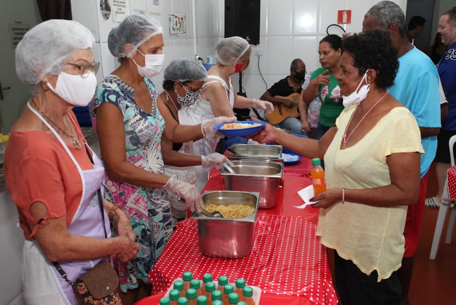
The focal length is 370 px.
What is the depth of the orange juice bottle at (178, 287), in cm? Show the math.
Edge pixels: (177, 279), (180, 296)
Physical size ≈ 5.3 cm
Size in pixels = √((180 - 177)² + (296 - 279)²) = 17 px
Distance from the camera = focal length × physical size / size in pixels = 370 × 5.3 / 17 = 115.4 cm
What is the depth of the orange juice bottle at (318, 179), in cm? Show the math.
Edge pixels: (315, 158), (320, 193)
Physical size ≈ 19.5 cm
Size in pixels = √((320 - 315)² + (193 - 158)²) = 35 px
Distance from the camera = focal length × physical size / size in pixels = 370 × 19.5 / 35 = 206.1 cm
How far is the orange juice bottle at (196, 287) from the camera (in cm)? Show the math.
Edge pixels: (196, 279), (196, 295)
Physical size ≈ 4.8 cm
Size in pixels = 295 - 279 = 16 px
Distance from the camera = focal length × physical size / size in pixels = 370 × 4.8 / 16 = 111.0 cm
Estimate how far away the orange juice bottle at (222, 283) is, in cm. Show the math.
Edge pixels: (223, 275), (223, 291)
Physical size ≈ 5.0 cm
Size in pixels = 291 - 275 = 16 px
Distance from the camera = focal length × physical size / size in pixels = 370 × 5.0 / 16 = 115.6 cm
